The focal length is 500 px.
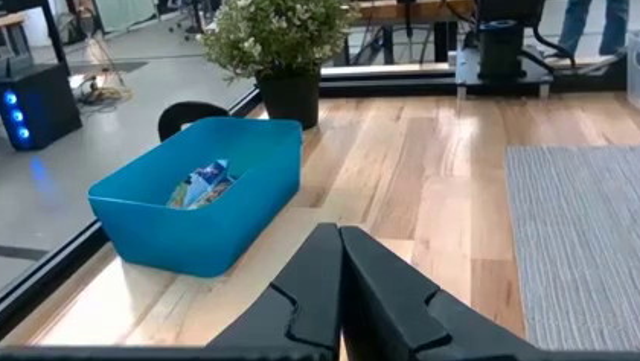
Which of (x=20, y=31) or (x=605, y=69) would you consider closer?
(x=605, y=69)

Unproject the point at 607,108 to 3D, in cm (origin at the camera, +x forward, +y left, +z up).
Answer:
(62.3, -35.8, 9.0)

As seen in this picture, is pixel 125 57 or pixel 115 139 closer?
pixel 115 139

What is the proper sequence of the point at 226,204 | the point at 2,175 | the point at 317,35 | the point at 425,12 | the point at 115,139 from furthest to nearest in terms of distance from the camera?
the point at 115,139, the point at 2,175, the point at 425,12, the point at 317,35, the point at 226,204

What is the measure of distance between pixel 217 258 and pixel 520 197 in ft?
0.91

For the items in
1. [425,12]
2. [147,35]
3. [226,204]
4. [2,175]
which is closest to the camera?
[226,204]

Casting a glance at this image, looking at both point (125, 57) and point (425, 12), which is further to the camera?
point (125, 57)

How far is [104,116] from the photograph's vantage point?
3806 mm

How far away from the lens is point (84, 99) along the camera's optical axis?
400.1 cm

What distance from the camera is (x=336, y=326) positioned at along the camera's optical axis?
0.07m

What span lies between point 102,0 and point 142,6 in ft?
1.42

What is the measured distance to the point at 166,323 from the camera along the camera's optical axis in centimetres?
35.2

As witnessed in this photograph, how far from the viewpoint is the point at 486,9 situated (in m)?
0.65

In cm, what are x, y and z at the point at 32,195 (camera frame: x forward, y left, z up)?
(263.2, 157.5, -8.4)

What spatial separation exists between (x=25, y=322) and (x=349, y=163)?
1.142ft

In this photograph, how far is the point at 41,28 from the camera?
3.62 meters

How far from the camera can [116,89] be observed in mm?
4200

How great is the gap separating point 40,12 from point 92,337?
3965 millimetres

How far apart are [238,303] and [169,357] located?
0.34m

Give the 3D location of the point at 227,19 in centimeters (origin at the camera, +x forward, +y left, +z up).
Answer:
(59.2, 11.3, 19.7)

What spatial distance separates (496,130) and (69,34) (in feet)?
16.56

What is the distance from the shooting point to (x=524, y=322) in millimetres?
319

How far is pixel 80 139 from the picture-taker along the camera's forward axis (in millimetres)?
3380
